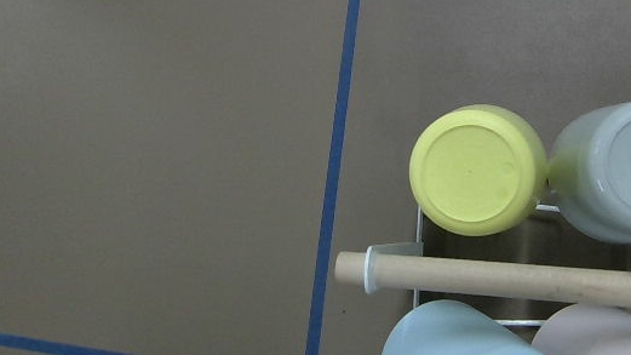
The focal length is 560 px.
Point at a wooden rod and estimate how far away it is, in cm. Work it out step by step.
Position in the image: (428, 274)
Edge pixels: (572, 302), (574, 268)
Size in the image = sqrt((574 - 572)^2 + (302 - 268)^2) = 34 px
Actual size: about 1.3 cm
Distance from the camera = focal length * actual size / size in the image = 560 * 1.3 / 34 = 21.4 cm
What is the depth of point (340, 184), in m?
0.429
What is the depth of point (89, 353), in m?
0.441
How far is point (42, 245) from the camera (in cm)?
46.9
